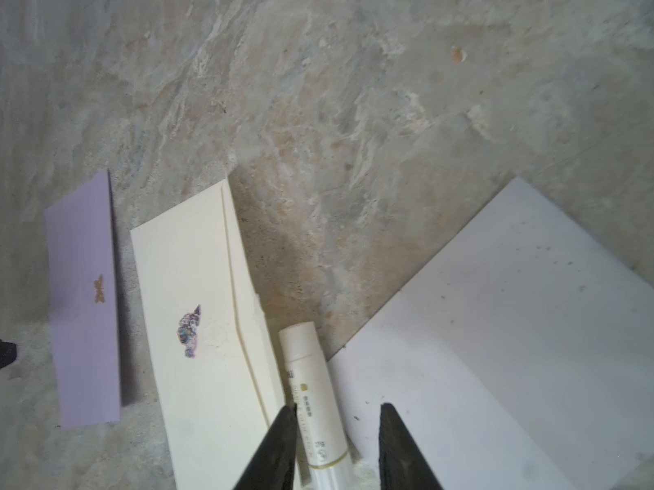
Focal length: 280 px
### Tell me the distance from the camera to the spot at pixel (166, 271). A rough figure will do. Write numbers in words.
Two hundred forty millimetres.

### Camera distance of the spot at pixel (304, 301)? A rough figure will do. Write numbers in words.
One hundred ninety-one millimetres.

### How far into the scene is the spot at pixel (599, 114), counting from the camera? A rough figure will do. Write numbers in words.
One hundred forty-two millimetres.

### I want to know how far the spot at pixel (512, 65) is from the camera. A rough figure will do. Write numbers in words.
One hundred sixty millimetres.

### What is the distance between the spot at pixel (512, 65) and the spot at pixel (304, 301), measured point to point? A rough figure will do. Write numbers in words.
One hundred eighty-one millimetres.

